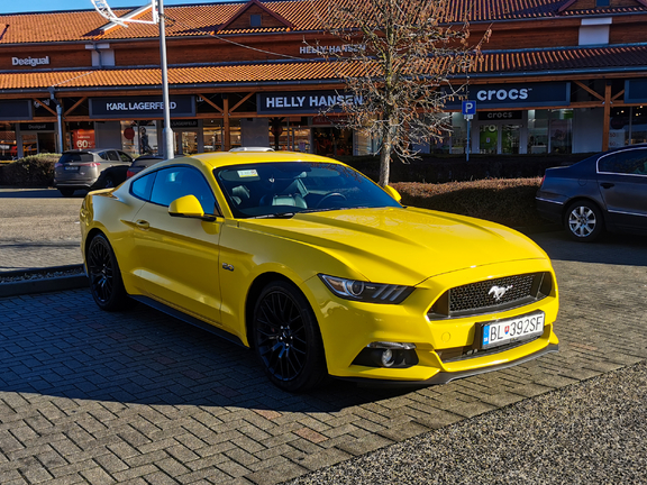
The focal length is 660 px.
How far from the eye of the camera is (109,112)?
2917cm

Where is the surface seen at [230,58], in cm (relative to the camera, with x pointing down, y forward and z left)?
(-974, 3476, 491)

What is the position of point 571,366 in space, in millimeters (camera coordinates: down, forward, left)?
(926, 4904, -1848)

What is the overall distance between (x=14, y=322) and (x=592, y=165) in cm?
881

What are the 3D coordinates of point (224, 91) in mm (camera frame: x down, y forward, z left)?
(-6464, 28041, 4253)

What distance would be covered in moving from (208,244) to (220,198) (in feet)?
1.25

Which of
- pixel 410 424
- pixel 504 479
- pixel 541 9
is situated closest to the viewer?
pixel 504 479

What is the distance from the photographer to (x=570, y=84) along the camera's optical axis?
24.7 meters

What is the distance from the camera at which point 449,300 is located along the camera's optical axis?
156 inches

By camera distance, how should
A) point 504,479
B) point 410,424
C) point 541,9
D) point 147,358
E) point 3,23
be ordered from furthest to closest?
point 3,23
point 541,9
point 147,358
point 410,424
point 504,479

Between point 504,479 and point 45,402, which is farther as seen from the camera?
point 45,402

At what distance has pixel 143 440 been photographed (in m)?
3.69

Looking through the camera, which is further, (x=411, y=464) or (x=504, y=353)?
(x=504, y=353)

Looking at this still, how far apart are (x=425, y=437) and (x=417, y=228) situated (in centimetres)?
155

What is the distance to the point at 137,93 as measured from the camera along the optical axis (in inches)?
1141

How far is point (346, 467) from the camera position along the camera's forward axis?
3.35m

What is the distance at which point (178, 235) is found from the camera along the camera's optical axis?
5.34m

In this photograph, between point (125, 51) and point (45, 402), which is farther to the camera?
point (125, 51)

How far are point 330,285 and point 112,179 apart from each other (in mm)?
18787

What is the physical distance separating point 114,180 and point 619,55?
19.8m

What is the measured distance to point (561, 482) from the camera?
126 inches

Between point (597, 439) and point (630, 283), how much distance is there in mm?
4681

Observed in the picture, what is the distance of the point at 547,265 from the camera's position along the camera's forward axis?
14.8 ft
